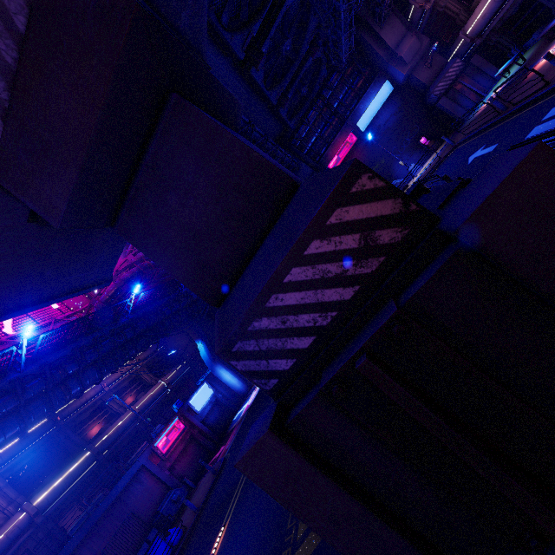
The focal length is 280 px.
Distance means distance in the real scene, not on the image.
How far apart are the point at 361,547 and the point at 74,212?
5181 millimetres

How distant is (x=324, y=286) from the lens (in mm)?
2934

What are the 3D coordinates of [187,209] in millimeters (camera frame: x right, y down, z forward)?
(-1147, -870, 3545)

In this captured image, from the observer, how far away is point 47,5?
2936 millimetres

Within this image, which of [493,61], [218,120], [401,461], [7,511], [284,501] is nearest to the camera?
[401,461]

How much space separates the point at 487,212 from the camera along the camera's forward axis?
6.47ft

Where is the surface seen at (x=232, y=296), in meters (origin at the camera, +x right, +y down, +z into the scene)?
(-0.57, 0.24, 3.54)

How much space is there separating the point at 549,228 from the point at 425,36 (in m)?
30.6

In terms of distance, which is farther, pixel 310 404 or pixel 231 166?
pixel 231 166

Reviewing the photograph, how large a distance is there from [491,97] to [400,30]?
13804 mm

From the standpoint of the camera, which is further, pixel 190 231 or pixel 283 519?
pixel 283 519

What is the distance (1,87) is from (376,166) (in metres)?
30.7

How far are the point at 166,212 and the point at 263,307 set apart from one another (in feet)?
5.98

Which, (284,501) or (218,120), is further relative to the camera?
(218,120)

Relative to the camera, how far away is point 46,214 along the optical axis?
3.61 m

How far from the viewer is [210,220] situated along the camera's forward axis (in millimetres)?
3508

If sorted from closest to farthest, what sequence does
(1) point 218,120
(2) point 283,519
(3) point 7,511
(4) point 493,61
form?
(1) point 218,120 → (2) point 283,519 → (3) point 7,511 → (4) point 493,61

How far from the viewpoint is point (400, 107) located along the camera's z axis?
1076 inches

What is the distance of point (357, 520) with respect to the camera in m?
2.91

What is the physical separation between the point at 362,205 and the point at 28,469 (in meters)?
32.3

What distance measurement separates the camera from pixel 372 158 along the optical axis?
2897 cm

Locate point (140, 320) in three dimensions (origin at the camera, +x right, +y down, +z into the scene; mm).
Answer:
(-12259, 3853, 24906)

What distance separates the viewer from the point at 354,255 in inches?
109
